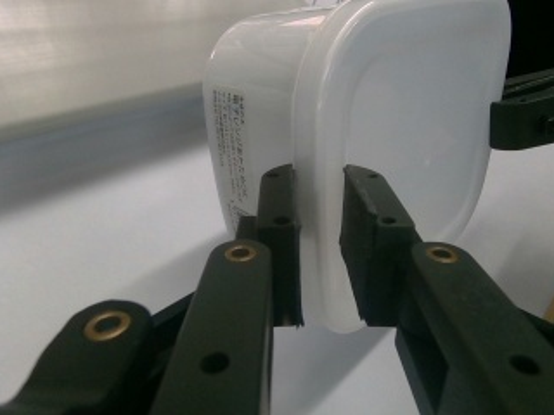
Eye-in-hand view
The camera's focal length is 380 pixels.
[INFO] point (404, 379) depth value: 0.19 meters.
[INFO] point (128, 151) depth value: 0.22 meters.
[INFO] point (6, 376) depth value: 0.15 meters.
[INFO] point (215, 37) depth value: 0.29 meters.
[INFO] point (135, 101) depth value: 0.23 meters.
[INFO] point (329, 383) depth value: 0.18 meters.
